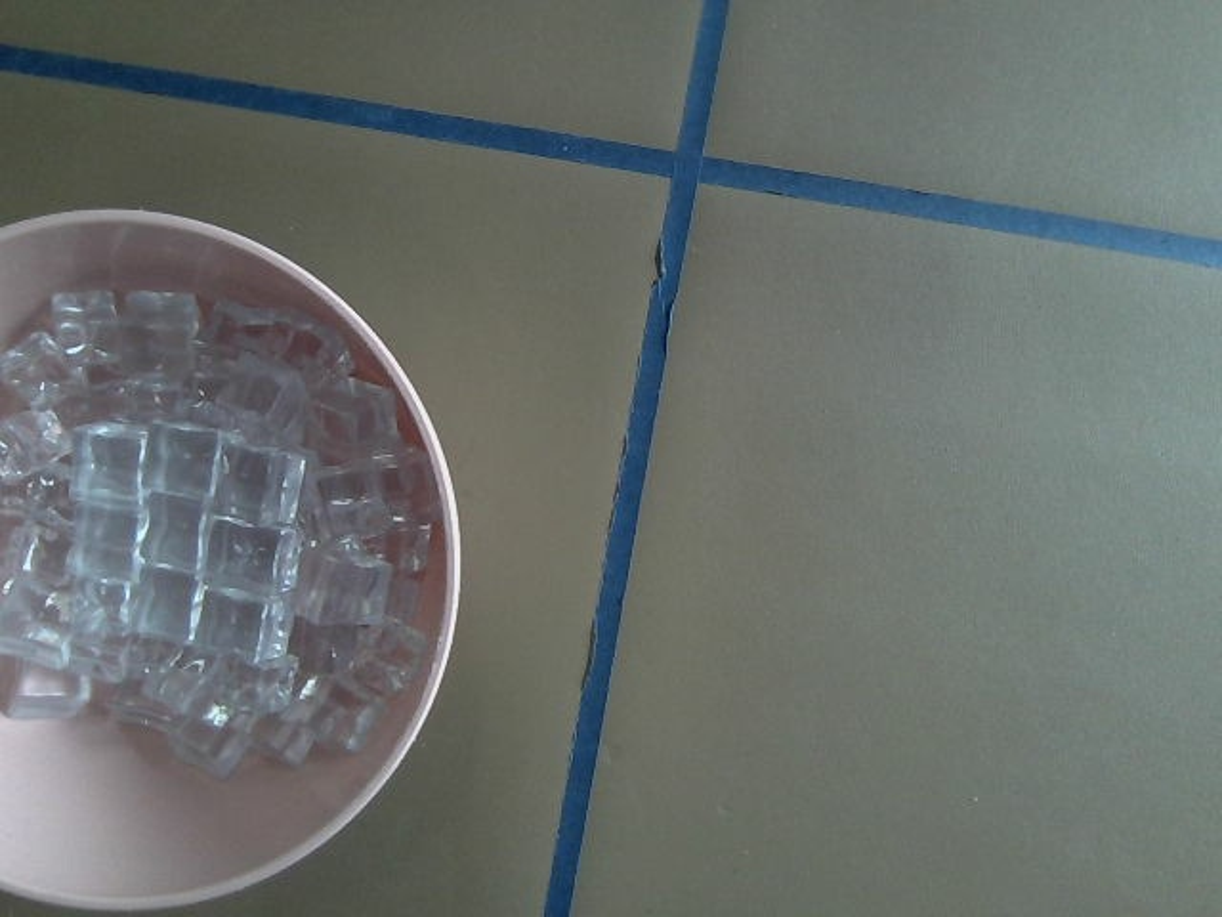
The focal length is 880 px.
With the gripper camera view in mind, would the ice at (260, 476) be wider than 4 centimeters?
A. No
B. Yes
A
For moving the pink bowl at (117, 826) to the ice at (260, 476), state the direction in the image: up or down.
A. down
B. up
B
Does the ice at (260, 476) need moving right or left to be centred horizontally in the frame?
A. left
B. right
B
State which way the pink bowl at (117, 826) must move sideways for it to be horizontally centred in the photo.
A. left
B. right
B
